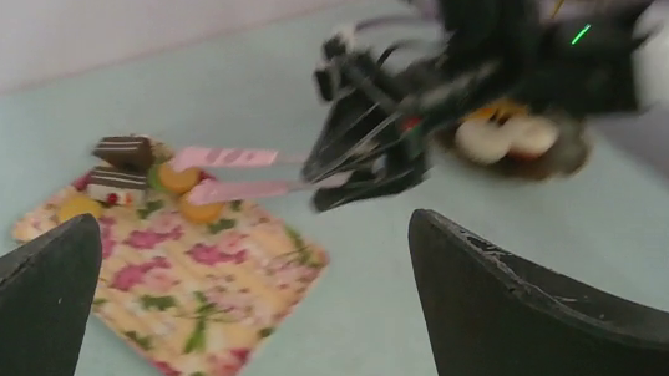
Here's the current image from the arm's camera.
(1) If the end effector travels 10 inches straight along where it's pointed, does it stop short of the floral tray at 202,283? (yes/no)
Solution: no
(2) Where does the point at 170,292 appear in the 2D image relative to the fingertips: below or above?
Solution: The point at 170,292 appears below the fingertips in the 2D image.
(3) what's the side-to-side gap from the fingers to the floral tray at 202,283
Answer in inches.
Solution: 2.2 inches to the left, more or less.
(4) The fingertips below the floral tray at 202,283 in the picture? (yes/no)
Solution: No.
